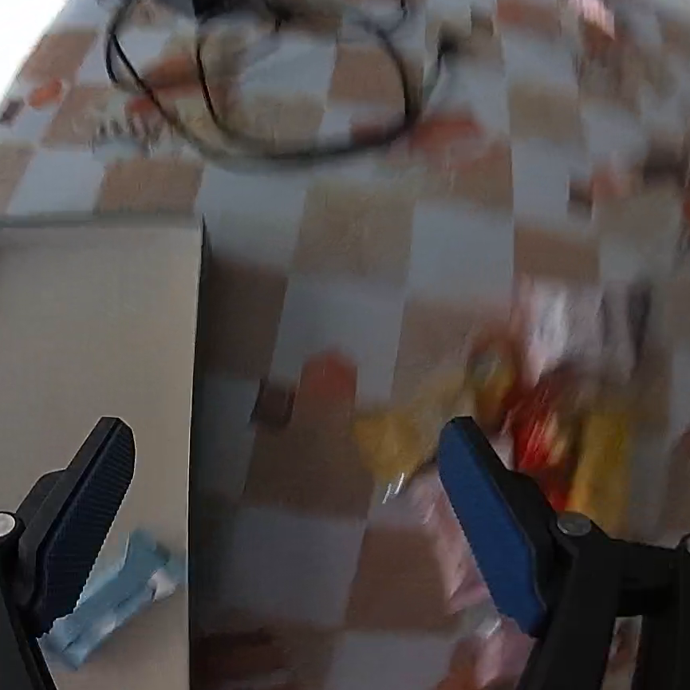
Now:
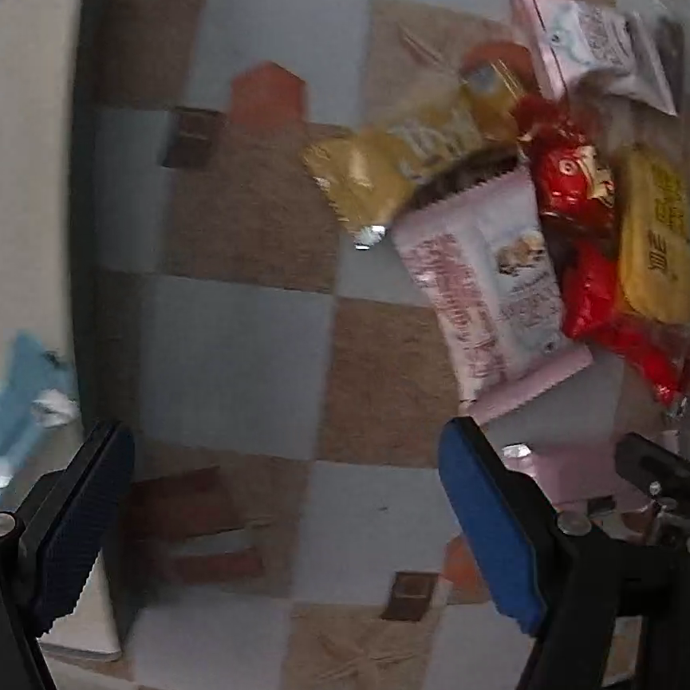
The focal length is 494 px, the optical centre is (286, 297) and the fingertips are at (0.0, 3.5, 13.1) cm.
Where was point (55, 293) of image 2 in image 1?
[174, 502]
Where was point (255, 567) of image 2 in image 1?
out of view
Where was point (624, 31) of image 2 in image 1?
[599, 308]
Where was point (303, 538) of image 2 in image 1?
[328, 680]
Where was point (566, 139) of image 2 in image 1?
[538, 413]
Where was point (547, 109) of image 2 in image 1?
[527, 392]
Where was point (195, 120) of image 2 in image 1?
[274, 392]
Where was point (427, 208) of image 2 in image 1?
[435, 467]
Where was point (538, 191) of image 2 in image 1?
[513, 454]
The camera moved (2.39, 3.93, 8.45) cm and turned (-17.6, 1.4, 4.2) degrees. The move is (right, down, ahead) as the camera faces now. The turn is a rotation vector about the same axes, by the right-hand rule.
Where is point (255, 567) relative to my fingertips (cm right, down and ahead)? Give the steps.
Match in image 1: out of view, so can't triangulate
Estimated depth ≈ 18.2 cm
Right of the camera ≈ -1.3 cm
Down from the camera ≈ 11.2 cm
Offset = (right, down, depth) − fingertips = (-1.3, 11.2, 18.2) − (0.0, 3.5, 13.1) = (-1.3, 7.7, 5.1) cm
Between the fingers? no
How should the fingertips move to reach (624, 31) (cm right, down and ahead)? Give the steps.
Match in image 1: (599, 308)
Lens distortion: too large to triangulate
Estimated depth ≈ 16.1 cm
Right of the camera ≈ 15.4 cm
Down from the camera ≈ -12.2 cm
Offset = (right, down, depth) − fingertips = (15.4, -12.2, 16.1) − (0.0, 3.5, 13.1) = (15.4, -15.7, 3.0) cm
Between the fingers? no
